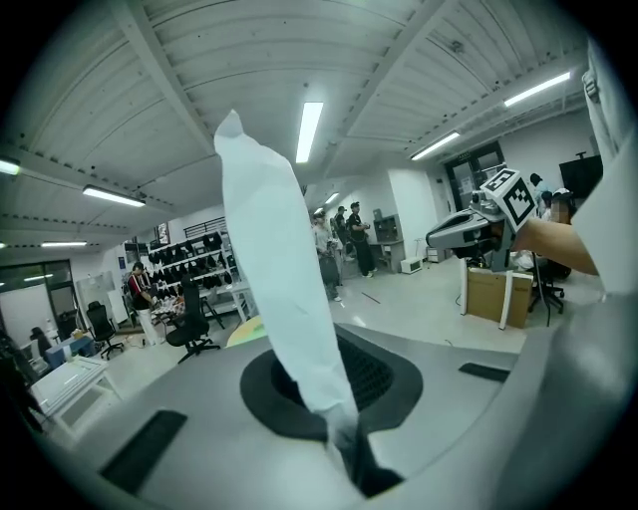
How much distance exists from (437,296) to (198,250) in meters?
4.447

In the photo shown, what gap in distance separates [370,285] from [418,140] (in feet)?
11.377

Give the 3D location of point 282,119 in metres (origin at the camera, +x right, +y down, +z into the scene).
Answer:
(-0.505, -1.800, 1.604)

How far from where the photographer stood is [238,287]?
6.731ft

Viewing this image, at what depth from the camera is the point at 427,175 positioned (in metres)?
3.400

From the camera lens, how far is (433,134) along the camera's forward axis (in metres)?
2.330

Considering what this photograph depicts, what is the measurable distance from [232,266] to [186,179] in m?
2.047

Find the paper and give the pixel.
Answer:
(273,258)

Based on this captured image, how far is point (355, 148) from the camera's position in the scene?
2.809m

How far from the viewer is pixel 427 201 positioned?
132.75 inches

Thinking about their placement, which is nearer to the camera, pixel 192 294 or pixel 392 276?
pixel 192 294

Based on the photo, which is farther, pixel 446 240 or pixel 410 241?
pixel 410 241

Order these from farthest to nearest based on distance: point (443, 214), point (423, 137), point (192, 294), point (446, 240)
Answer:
point (443, 214)
point (423, 137)
point (192, 294)
point (446, 240)

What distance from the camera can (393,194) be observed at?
123.30 inches

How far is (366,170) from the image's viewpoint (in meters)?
3.740

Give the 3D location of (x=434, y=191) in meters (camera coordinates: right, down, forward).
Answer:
(3.194, -1.713, 3.479)

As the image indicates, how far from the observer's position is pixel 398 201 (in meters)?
3.151

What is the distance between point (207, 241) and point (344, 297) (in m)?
2.931
